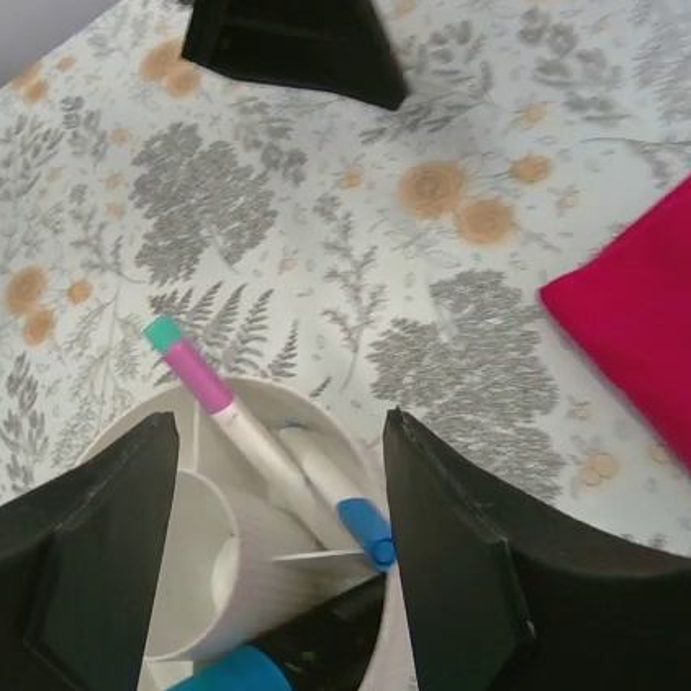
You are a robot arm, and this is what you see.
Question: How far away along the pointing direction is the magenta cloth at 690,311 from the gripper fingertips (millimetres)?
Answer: The magenta cloth at 690,311: 103 millimetres.

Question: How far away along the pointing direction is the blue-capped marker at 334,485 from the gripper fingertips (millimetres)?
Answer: The blue-capped marker at 334,485: 30 millimetres.

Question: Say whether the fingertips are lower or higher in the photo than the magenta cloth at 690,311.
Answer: In the photo, the fingertips appear lower than the magenta cloth at 690,311.

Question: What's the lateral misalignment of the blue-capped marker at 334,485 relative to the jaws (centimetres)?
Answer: Estimate: 1.9 centimetres to the right.

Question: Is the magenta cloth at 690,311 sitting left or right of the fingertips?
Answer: Right, as far as I can tell.

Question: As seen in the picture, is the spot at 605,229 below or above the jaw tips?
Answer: The spot at 605,229 appears above the jaw tips in the picture.

